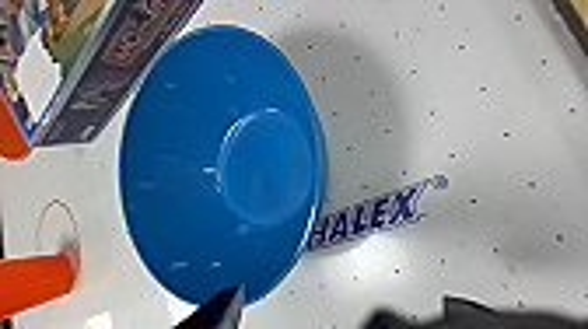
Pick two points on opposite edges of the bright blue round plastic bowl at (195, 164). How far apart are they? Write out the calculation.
Physical size ~ 14.4 cm
Edge pixels: (120, 164), (320, 164)
Size in pixels = 320 - 120 = 200 px
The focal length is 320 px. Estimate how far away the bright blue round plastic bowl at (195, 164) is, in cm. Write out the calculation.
Depth = focal length * physical size / size in pixels = 320 * 14.4 / 200 = 23.0 cm
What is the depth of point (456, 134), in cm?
16.2
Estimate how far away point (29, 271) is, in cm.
37.1
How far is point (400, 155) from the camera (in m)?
0.18
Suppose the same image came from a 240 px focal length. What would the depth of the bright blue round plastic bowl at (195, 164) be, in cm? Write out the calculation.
Depth = focal length * physical size / size in pixels = 240 * 14.4 / 200 = 17.3 cm
